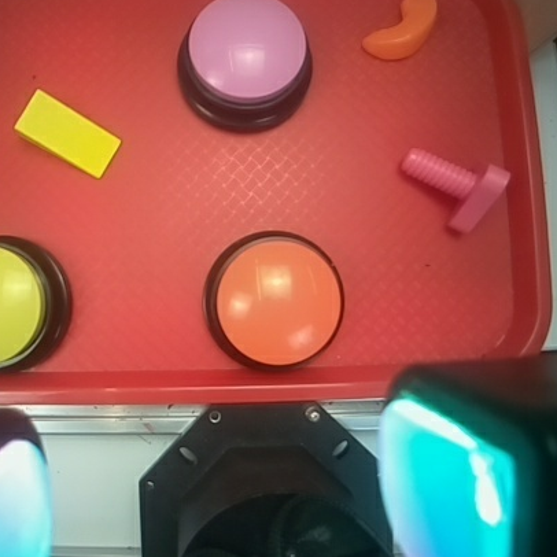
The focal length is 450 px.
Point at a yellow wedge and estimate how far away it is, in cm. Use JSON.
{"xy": [65, 132], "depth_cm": 29.3}
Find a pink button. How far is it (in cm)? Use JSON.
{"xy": [247, 48], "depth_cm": 27.8}
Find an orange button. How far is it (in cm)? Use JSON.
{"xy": [279, 302], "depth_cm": 26.2}
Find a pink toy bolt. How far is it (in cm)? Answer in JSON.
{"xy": [460, 184], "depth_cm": 28.8}
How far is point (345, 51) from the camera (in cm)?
31.2
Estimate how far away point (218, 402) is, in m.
0.280
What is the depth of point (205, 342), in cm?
29.6
